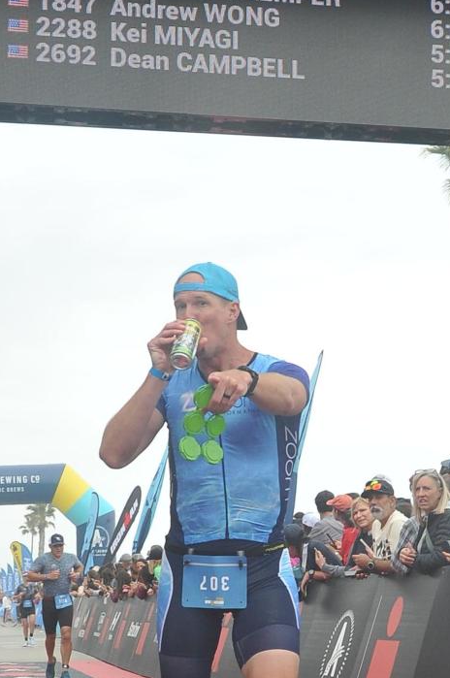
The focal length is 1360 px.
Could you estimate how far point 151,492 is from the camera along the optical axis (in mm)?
24228

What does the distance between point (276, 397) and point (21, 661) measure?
20.9 m

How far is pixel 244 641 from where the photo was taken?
14.5 feet

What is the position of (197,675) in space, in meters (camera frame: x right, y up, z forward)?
(-0.09, -1.13, 4.50)

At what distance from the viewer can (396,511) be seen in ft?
36.6

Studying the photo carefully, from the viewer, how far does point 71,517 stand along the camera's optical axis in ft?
154

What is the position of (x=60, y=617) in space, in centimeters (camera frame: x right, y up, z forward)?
(-210, -355, 1726)

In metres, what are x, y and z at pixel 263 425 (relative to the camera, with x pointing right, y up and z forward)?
(0.13, -0.29, 4.54)

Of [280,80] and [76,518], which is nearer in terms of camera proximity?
[280,80]

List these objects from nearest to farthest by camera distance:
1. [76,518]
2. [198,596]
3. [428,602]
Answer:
[198,596]
[428,602]
[76,518]

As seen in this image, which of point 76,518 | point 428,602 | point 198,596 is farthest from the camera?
point 76,518

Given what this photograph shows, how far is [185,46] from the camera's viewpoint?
30.4ft

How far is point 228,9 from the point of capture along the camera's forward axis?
9.42m

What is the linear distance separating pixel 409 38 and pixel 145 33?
6.05ft

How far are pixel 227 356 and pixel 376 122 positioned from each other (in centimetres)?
520

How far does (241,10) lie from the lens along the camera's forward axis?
30.9ft

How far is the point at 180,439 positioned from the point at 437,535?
5.07 metres

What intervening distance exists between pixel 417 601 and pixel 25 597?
2821cm

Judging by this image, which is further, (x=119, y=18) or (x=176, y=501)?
(x=119, y=18)

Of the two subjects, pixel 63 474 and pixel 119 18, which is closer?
pixel 119 18

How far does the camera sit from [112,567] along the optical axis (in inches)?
1183

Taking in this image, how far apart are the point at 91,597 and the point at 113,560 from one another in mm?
1222

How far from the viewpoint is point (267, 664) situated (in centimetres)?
430
